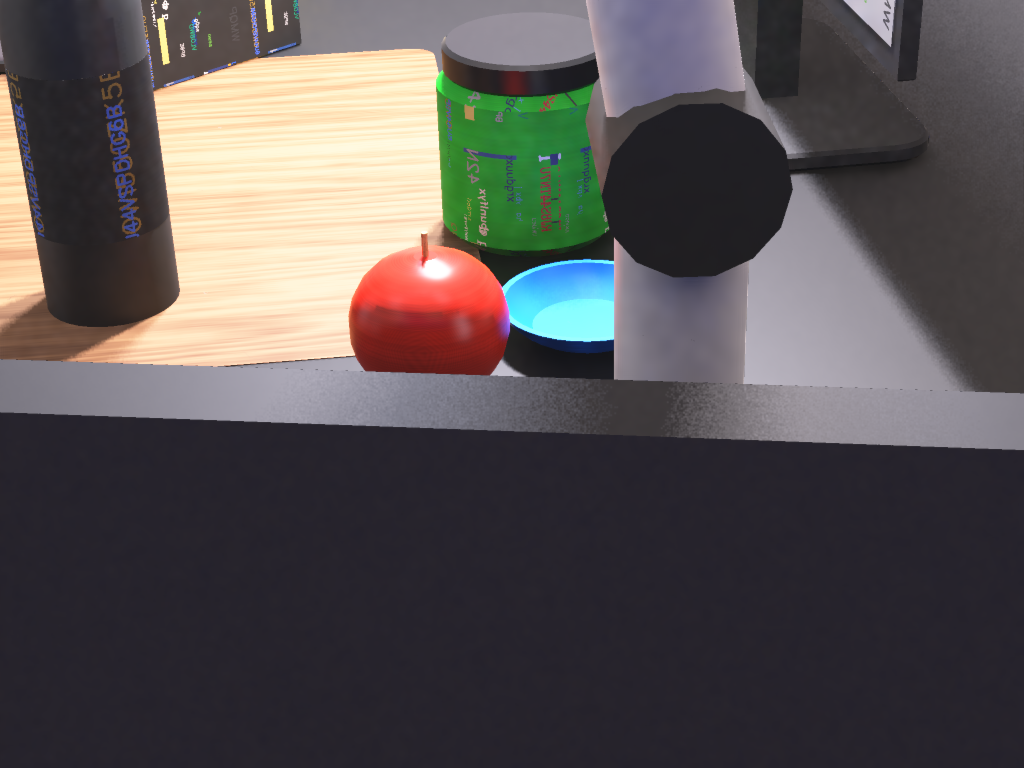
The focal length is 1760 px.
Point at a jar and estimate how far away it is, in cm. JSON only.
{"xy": [519, 134], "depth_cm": 79.8}
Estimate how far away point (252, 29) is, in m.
1.08
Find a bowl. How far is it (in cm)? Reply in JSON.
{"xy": [565, 305], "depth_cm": 78.2}
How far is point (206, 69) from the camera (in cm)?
106.7
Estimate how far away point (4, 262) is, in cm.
84.5
